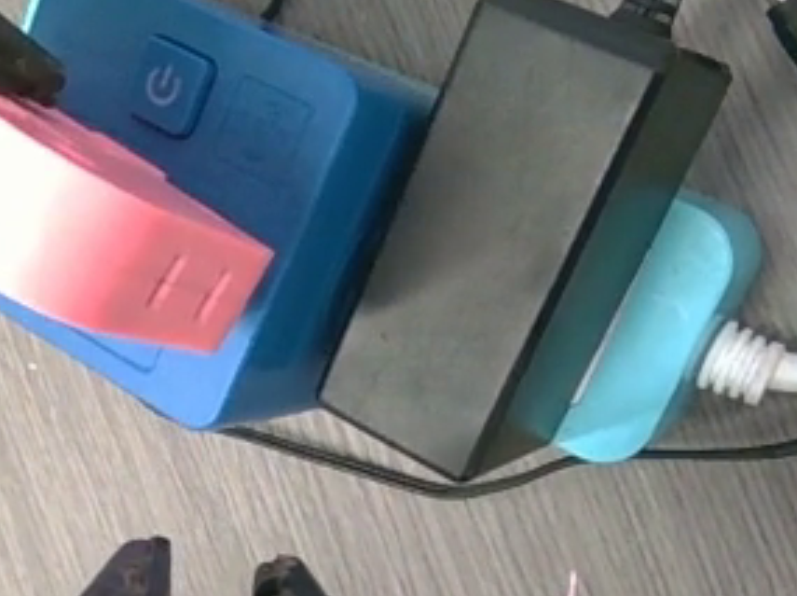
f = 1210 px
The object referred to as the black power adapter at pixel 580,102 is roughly 7.0 cm long.
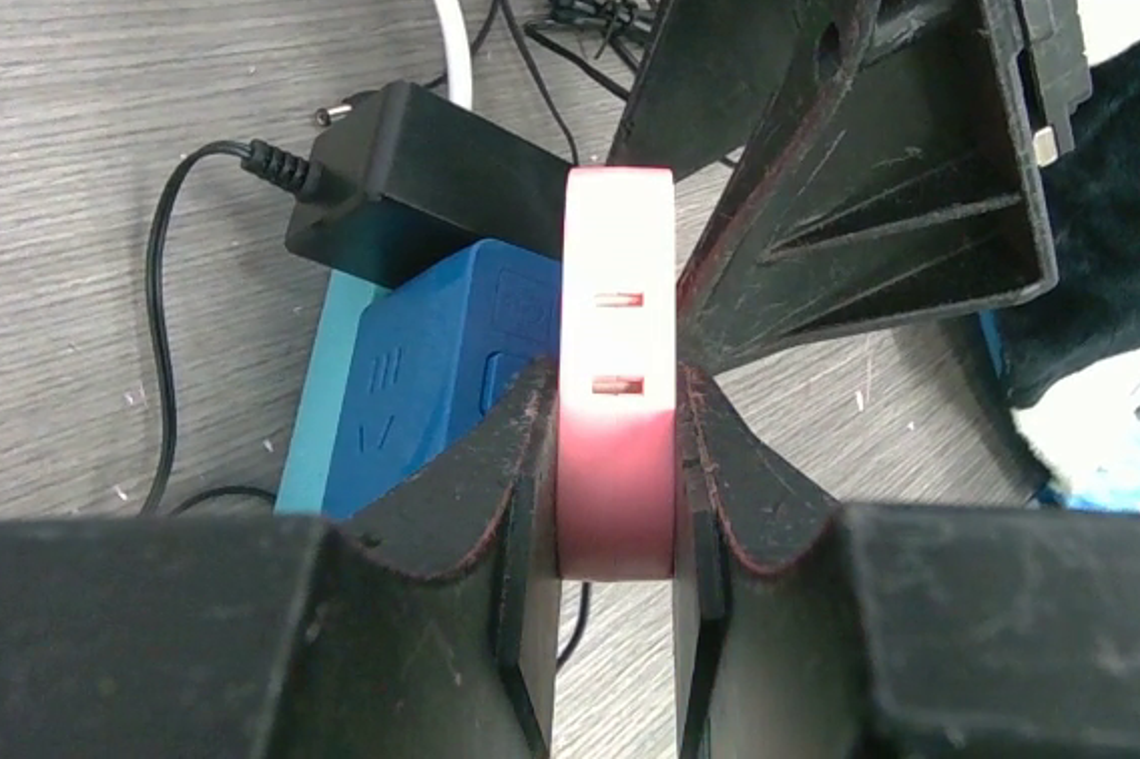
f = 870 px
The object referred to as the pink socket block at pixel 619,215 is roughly 6.0 cm long.
